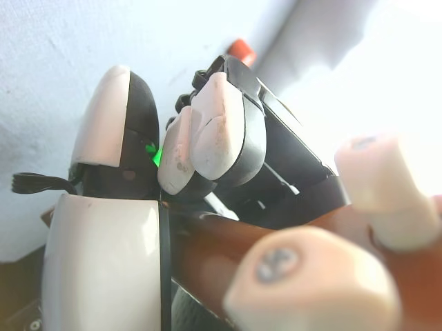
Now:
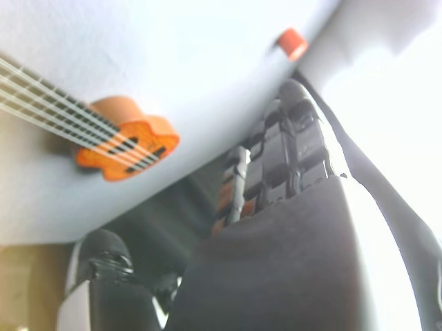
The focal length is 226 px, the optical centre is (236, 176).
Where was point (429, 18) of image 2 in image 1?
[357, 37]
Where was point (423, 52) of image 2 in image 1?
[354, 66]
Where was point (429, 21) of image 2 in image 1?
[356, 39]
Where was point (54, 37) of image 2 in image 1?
out of view
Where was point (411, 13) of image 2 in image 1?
[342, 32]
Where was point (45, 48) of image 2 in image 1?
out of view
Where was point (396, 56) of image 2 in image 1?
[332, 70]
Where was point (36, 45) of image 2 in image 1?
out of view
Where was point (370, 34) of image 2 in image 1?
[311, 51]
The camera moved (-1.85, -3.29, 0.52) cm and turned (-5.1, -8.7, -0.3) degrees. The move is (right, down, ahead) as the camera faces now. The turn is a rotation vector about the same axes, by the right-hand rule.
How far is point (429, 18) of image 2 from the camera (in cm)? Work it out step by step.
In image 1: (357, 37)
Lens distortion: too large to triangulate
Estimated depth ≈ 28.5 cm
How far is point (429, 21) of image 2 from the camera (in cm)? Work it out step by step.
In image 1: (356, 39)
Lens distortion: too large to triangulate
Estimated depth ≈ 28.7 cm
